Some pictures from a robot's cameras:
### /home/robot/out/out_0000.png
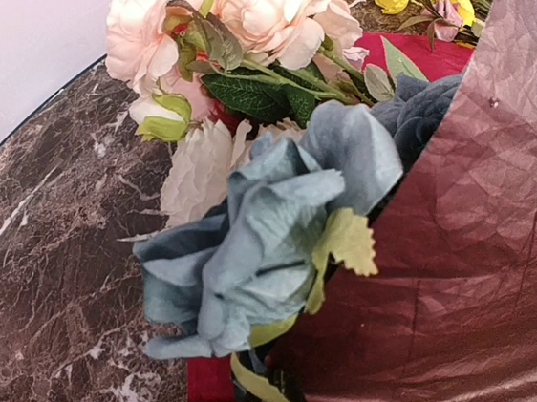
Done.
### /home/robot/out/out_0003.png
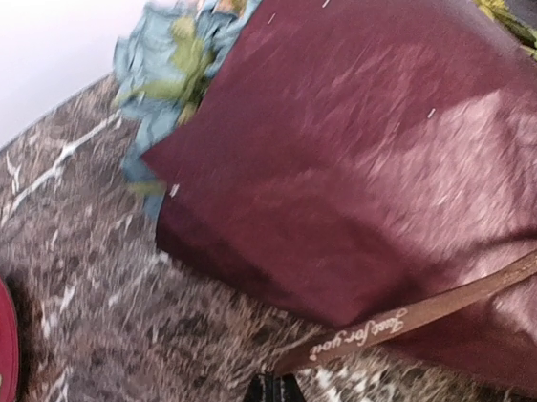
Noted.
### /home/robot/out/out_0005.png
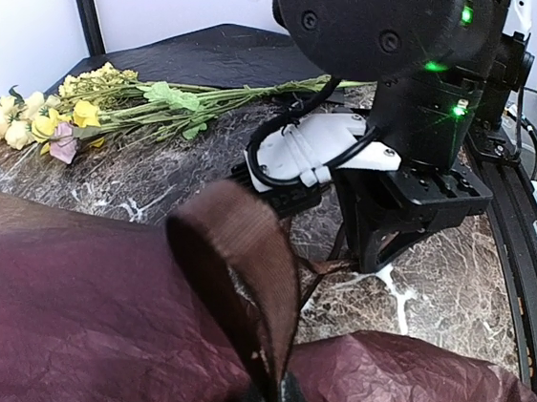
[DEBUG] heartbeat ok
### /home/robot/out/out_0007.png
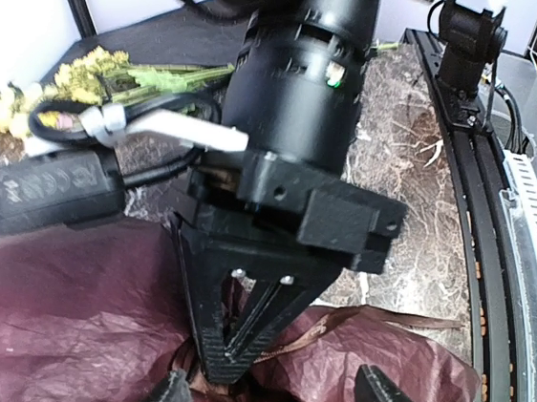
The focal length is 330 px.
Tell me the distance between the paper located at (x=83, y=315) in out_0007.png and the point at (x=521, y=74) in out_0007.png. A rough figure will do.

72 cm.

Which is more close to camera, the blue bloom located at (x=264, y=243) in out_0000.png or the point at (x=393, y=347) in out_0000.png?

The blue bloom located at (x=264, y=243) in out_0000.png.

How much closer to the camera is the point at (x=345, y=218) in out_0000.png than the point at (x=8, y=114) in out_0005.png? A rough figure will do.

28 cm.

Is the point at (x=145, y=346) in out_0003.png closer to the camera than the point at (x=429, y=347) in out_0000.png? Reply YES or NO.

NO.

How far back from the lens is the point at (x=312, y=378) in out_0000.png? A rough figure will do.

10 cm.

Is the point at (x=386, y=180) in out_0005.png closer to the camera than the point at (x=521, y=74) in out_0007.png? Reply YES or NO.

YES.

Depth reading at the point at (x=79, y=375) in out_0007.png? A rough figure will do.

11 cm.

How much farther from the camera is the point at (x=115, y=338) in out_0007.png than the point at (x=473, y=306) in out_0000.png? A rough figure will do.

3 cm.

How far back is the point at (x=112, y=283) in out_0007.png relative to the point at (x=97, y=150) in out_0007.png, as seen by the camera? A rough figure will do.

5 cm.

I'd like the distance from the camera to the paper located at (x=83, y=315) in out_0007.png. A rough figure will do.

13 cm.

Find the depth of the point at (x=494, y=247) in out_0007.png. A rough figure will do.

27 cm.

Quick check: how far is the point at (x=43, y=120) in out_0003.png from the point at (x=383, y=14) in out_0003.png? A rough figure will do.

35 cm.

